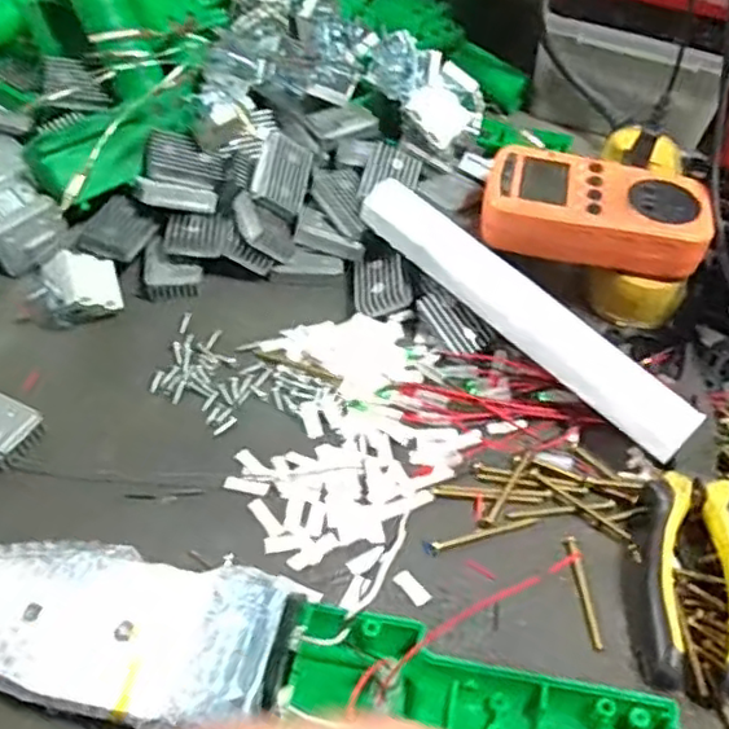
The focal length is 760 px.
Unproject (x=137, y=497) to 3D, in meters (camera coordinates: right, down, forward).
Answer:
(-0.110, 0.065, 0.369)

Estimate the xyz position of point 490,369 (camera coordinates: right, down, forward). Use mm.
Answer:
(71, 3, 426)

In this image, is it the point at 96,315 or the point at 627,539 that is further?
the point at 96,315

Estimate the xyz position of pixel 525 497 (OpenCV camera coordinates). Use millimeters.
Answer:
(81, 68, 383)

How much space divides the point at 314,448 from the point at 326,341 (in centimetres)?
7.9

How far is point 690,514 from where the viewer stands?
0.372 meters

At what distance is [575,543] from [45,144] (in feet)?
1.242

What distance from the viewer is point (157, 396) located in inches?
16.14

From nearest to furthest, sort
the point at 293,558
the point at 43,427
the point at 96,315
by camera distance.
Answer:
1. the point at 293,558
2. the point at 43,427
3. the point at 96,315

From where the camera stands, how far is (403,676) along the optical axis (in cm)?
30.7

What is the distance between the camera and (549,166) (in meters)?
0.460

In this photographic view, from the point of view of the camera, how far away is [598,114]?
0.621m

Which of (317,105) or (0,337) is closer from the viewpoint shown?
(0,337)

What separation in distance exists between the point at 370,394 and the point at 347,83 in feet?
0.823

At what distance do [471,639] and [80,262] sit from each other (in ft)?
0.947

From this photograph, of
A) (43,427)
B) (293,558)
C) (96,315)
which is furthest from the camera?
(96,315)

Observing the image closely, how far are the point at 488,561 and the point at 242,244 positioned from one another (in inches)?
9.34

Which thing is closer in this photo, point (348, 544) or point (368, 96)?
point (348, 544)

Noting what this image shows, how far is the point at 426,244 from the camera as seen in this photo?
45.5 cm

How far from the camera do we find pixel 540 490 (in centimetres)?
38.6

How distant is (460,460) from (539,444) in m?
0.045

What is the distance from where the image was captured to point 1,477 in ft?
1.207

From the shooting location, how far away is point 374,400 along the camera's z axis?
414 millimetres
